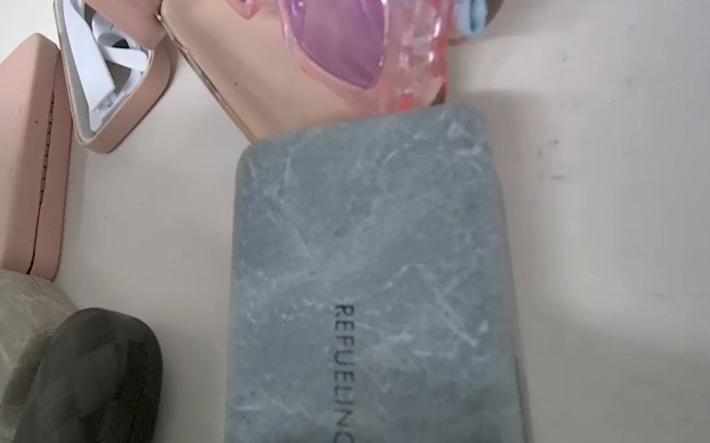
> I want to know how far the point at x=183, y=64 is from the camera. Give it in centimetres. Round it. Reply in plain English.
21 cm or so.
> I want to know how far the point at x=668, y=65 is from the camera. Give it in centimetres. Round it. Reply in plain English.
13 cm or so.
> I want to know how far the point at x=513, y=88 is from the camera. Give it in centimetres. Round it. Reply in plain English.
14 cm or so.
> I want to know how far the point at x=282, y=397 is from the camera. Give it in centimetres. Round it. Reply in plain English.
10 cm or so.
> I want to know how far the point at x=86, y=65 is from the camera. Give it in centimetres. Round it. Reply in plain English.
24 cm or so.
